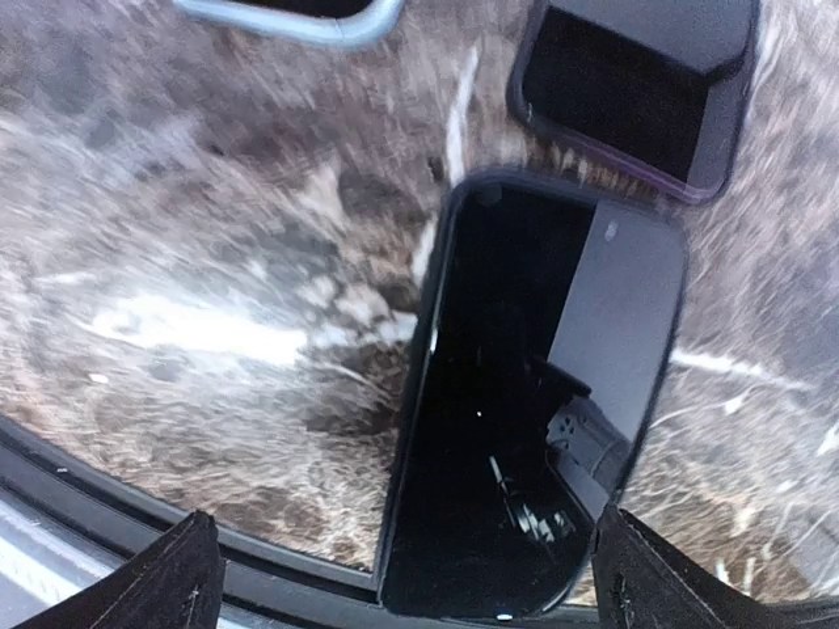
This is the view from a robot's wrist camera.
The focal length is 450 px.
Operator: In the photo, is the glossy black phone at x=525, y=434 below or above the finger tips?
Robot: above
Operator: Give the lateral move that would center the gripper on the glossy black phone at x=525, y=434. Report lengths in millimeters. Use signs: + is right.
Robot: +35
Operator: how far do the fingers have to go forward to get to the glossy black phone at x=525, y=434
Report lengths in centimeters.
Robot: 3.8
